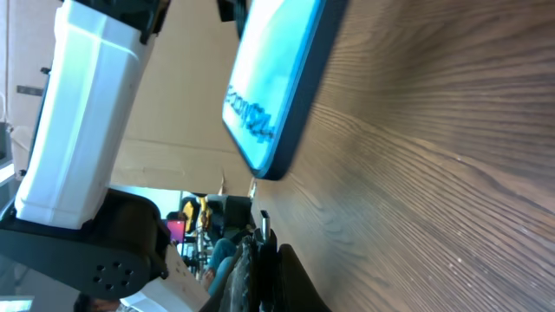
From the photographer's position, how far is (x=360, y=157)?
0.396 m

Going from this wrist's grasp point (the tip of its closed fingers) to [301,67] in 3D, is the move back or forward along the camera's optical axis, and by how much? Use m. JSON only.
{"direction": "back", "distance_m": 0.029}

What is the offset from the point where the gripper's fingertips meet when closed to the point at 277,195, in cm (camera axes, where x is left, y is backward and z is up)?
(-0.8, -62.7, -7.0)

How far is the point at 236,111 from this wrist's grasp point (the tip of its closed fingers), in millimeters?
56

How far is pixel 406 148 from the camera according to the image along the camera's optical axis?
1.032 feet

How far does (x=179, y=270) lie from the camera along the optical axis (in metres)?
0.314

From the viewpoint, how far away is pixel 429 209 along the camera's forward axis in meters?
0.276

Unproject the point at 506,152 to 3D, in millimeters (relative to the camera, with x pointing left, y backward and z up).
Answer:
(-178, -214, 1)

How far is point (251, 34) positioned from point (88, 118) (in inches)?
6.42

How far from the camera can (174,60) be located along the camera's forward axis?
78.2cm

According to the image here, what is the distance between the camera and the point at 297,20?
0.072 m

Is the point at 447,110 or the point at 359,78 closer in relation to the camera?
the point at 447,110

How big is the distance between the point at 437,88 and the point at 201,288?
1.136ft

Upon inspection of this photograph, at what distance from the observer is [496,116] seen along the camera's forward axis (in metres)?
0.224

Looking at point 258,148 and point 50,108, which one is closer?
point 258,148

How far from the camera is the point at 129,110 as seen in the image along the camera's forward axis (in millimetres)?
229

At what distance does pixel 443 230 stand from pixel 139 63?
29.7 cm

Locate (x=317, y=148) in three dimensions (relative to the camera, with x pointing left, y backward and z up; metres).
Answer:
(-0.080, -0.528, 0.011)

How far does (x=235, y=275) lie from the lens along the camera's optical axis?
6.8 cm

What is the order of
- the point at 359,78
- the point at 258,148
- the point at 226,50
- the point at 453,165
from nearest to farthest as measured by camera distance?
1. the point at 258,148
2. the point at 453,165
3. the point at 359,78
4. the point at 226,50

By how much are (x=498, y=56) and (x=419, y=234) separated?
0.573 feet

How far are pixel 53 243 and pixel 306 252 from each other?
1.307 feet

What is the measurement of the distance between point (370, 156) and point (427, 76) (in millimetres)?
120

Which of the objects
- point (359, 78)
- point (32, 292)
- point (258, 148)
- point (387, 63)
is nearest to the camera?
point (258, 148)

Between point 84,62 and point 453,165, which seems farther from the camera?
point 453,165

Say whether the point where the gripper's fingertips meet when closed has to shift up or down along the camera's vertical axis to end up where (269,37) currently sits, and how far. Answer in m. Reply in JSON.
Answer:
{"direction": "up", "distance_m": 0.073}

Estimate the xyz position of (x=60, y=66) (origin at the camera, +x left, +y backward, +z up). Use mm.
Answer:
(150, -195, 62)
